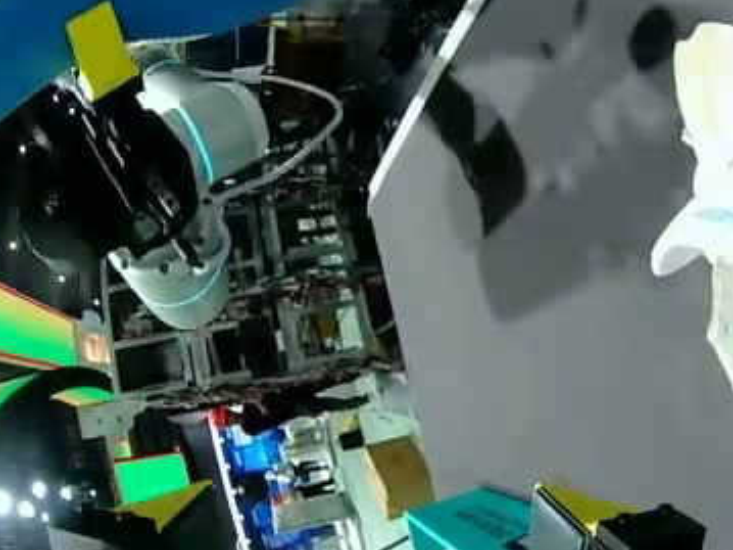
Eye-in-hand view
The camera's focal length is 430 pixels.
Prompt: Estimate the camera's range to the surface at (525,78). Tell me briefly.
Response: Approximately 1.4 ft.

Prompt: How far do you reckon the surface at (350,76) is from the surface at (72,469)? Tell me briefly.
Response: Looks like 19.0 ft.

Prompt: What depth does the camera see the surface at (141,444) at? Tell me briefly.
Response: Roughly 18.3 ft from the viewpoint.

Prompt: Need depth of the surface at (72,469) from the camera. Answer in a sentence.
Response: I'd estimate 14.7 ft.

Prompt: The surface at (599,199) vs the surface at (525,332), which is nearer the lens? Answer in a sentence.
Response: The surface at (599,199) is closer to the camera.

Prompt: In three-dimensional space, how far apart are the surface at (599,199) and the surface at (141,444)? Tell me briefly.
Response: About 22.6 ft, straight-line.

